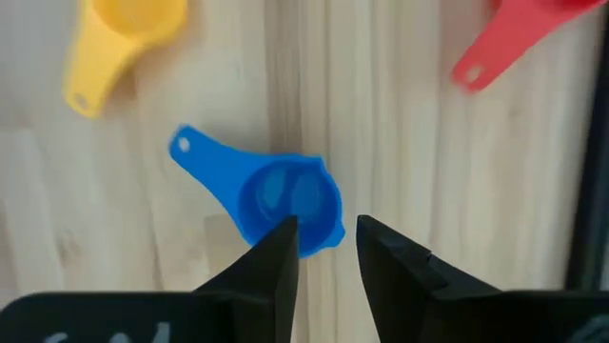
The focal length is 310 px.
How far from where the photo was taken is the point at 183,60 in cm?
25.3

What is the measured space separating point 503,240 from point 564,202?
6.4 centimetres

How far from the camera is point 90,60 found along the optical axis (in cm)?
22.2

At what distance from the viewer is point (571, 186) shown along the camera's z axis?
280mm

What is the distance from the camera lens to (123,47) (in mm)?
219

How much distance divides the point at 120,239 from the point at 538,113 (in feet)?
1.28

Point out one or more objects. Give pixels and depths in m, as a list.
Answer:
- blue cup (286, 201): 0.262 m

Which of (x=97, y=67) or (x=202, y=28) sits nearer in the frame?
(x=97, y=67)

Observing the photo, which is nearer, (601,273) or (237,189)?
(237,189)

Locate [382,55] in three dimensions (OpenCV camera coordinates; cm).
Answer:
(6.6, -9.7, 25.5)

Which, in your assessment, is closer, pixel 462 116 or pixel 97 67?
pixel 97 67

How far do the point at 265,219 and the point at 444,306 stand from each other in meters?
0.21

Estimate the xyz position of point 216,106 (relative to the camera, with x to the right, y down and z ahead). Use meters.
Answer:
(-0.072, -0.056, 0.261)

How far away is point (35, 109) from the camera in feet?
0.85

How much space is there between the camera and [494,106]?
0.26 metres

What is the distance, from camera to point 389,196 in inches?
11.00

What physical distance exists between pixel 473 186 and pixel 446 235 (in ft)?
0.17

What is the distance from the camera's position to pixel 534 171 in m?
0.28
